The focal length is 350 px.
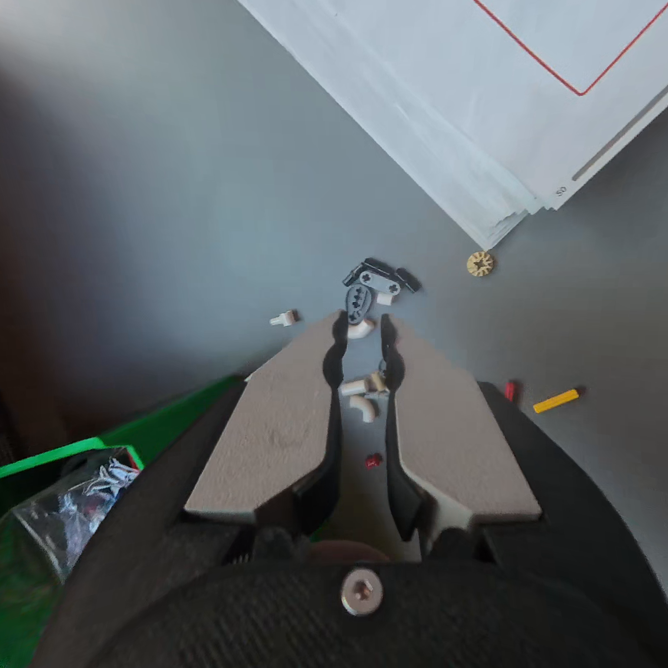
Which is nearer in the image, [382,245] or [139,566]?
[139,566]

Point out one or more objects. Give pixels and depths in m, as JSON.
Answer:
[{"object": "counter", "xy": [129, 157], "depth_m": 0.229}, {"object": "yellow pin", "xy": [555, 401], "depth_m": 0.179}, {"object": "tan gear", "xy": [480, 264], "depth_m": 0.178}, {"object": "open booklet", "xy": [513, 44], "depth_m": 0.145}]

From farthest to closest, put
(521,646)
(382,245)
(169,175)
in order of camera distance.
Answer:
(169,175) → (382,245) → (521,646)

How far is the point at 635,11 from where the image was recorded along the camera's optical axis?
0.13 m

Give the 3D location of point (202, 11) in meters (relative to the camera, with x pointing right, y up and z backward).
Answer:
(-0.065, 0.163, -0.193)

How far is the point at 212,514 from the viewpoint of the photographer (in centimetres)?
6.5

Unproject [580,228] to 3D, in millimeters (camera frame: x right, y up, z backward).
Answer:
(120, 50, -160)

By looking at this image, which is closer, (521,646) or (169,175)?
(521,646)

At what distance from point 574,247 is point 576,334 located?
1.75 inches

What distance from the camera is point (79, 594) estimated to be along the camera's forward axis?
0.06 metres

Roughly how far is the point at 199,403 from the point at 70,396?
0.17 meters

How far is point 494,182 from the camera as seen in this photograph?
161mm

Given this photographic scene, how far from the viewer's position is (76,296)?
273 mm

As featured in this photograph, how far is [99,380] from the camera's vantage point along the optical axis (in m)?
0.29

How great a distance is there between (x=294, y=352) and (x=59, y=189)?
9.47 inches

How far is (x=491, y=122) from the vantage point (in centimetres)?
15.3

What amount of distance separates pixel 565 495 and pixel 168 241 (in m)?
0.24

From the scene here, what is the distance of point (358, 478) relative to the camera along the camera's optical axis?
23.9 cm
